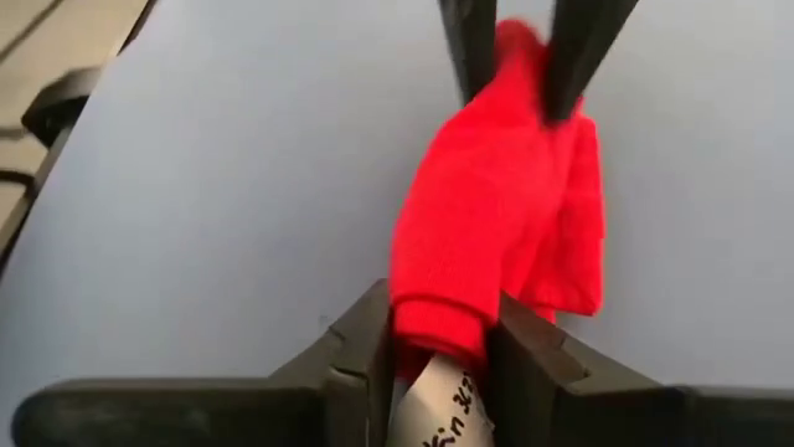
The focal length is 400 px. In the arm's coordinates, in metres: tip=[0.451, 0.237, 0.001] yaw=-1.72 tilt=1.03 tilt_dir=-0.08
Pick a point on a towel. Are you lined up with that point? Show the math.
Towel: at (500, 225)
Spot straight below the gripper: (436, 292)
Offset right in the picture ~ 0.015 m
Offset up in the picture ~ 0.003 m
Picture right, in the arm's axes = (cos(yaw), sin(yaw)) = (cos(-1.72), sin(-1.72)) = (-0.149, -0.989)
Picture up, in the arm's axes = (-sin(yaw), cos(yaw)) = (0.989, -0.149)
Move = offset right * picture right + offset up * picture up = 0.015 * (-0.149, -0.989) + 0.003 * (0.989, -0.149) = (0.001, -0.015) m
New position = tip + move = (0.451, 0.237) + (0.001, -0.015) = (0.452, 0.222) m
Length of the move = sqrt(0.001**2 + (-0.015)**2) = 0.015 m
Lined up (within 0.02 m)? 0.015 < 0.02, so yes
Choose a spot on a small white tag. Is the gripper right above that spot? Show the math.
Small white tag: at (439, 420)
Spot straight below the gripper: (436, 292)
Offset right in the picture ~ -0.001 m
Offset up in the picture ~ -0.036 m
Picture right, in the arm's axes = (cos(yaw), sin(yaw)) = (cos(-1.72), sin(-1.72)) = (-0.149, -0.989)
Picture up, in the arm's axes = (-sin(yaw), cos(yaw)) = (0.989, -0.149)
Move = offset right * picture right + offset up * picture up = -0.001 * (-0.149, -0.989) + (-0.036) * (0.989, -0.149) = (-0.035, 0.006) m
New position = tip + move = (0.451, 0.237) + (-0.035, 0.006) = (0.416, 0.243) m
Length of the move = sqrt((-0.035)**2 + 0.006**2) = 0.036 m
Lined up (within 0.02 m)? 0.036 >= 0.02, so no
